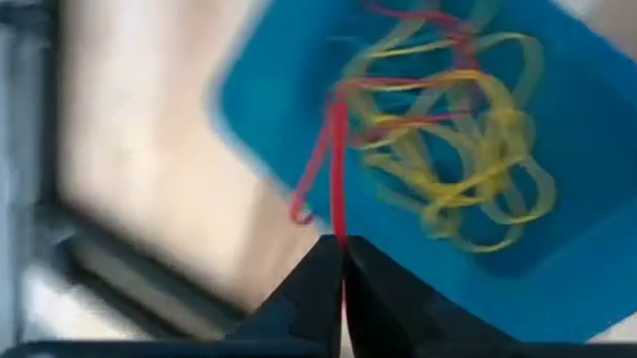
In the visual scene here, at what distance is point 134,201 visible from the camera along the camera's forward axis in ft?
1.18

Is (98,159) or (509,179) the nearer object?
(509,179)

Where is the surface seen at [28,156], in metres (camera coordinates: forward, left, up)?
(0.377, 0.252, 0.020)

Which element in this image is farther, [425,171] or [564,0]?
[425,171]

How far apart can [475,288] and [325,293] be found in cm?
18.5

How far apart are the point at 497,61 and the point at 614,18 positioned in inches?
1.91

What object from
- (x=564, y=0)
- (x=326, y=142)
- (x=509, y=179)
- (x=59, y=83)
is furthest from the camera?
(x=59, y=83)

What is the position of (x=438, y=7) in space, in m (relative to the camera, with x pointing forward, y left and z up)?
(0.214, -0.057, 0.082)

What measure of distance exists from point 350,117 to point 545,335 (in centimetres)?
13.7

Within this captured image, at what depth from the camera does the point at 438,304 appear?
0.07 meters

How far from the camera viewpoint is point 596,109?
20.4 centimetres

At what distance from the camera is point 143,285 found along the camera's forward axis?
14.31 inches

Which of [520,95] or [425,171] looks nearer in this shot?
[520,95]

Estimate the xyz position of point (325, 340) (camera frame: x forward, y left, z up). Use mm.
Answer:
(59, -1, -22)

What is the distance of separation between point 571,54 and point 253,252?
226mm

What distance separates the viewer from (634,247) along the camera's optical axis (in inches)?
8.18

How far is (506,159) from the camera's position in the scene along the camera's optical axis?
22.2cm

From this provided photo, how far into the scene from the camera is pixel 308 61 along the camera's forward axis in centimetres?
24.9

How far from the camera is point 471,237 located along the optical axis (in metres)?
0.24

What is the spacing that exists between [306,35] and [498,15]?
0.09 metres

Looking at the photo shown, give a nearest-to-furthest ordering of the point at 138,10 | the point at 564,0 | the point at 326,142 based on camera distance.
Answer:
1. the point at 564,0
2. the point at 326,142
3. the point at 138,10

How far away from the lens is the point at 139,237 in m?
0.37

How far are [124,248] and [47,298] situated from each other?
16.8cm
